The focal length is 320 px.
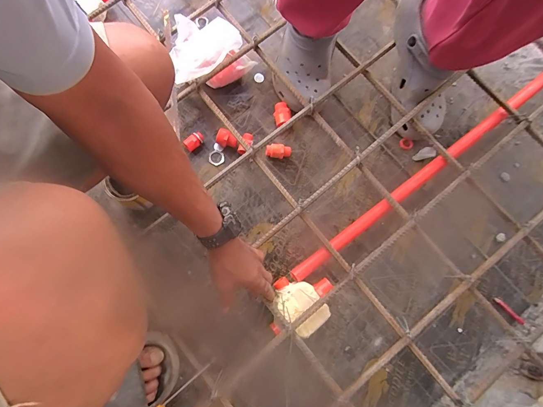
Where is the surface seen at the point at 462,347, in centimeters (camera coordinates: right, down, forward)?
(36.2, 27.8, 67.4)

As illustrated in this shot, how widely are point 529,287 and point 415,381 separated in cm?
30.4

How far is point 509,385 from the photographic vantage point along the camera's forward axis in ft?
2.187

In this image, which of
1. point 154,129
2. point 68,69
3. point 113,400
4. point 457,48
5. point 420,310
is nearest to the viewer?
point 68,69

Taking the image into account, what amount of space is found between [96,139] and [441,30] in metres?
0.588

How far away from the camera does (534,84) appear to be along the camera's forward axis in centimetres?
76.4

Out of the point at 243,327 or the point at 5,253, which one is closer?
the point at 5,253

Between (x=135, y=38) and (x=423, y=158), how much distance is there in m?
0.608

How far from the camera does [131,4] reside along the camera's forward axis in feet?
2.175

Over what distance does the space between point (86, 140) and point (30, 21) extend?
0.117 m

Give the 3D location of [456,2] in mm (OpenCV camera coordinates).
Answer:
(304, -336, 579)

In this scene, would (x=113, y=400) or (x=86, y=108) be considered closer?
(x=86, y=108)

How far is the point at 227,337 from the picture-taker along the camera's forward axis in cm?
61.2

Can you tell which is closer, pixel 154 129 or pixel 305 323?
pixel 154 129

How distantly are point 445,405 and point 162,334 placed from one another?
55.4 cm

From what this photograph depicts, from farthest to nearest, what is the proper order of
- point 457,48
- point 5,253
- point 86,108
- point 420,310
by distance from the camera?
point 420,310
point 457,48
point 86,108
point 5,253

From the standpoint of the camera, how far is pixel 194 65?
2.046 ft

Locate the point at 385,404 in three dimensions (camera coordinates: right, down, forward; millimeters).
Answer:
(207, 376, 635)

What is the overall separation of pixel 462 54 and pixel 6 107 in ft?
2.247

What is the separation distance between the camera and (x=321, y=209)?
687 mm

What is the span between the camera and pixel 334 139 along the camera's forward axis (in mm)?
673

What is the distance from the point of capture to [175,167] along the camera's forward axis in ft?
1.193

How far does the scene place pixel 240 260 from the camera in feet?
1.642
